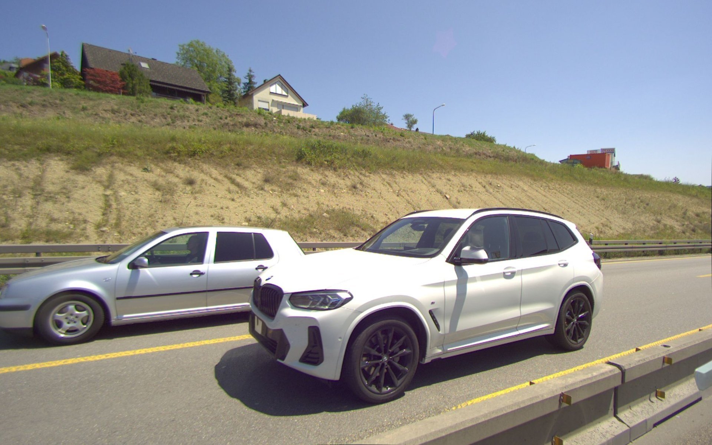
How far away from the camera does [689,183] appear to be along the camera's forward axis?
5718 centimetres

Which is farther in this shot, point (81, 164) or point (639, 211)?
point (639, 211)

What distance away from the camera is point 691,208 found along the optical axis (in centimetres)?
4330

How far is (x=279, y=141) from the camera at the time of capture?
20.5 meters

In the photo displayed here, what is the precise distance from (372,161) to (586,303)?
19.5m

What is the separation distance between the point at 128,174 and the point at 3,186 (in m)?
3.57

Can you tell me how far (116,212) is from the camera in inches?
482

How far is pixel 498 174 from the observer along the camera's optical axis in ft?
99.8

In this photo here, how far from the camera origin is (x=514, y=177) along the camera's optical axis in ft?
101

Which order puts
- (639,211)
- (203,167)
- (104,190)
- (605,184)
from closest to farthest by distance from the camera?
(104,190) < (203,167) < (639,211) < (605,184)

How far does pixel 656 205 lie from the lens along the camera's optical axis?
130ft

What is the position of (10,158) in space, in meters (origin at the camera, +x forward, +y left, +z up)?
(12.76, 12.15, 2.24)

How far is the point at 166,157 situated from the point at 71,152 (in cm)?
327

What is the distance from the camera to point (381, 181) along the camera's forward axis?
21.5 m

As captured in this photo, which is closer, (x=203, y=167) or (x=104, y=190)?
(x=104, y=190)

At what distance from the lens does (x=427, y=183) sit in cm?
2347

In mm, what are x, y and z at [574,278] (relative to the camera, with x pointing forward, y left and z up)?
(4466, -2645, -625)

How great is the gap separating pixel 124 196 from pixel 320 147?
11188 mm

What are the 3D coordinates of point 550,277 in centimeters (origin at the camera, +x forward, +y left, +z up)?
(421, -221, -58)

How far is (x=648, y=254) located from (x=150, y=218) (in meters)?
23.3

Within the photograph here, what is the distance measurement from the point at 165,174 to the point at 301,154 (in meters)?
7.34

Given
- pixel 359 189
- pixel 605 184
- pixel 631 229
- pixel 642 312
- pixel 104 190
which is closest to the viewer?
pixel 642 312

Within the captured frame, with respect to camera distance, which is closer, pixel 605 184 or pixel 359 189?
pixel 359 189
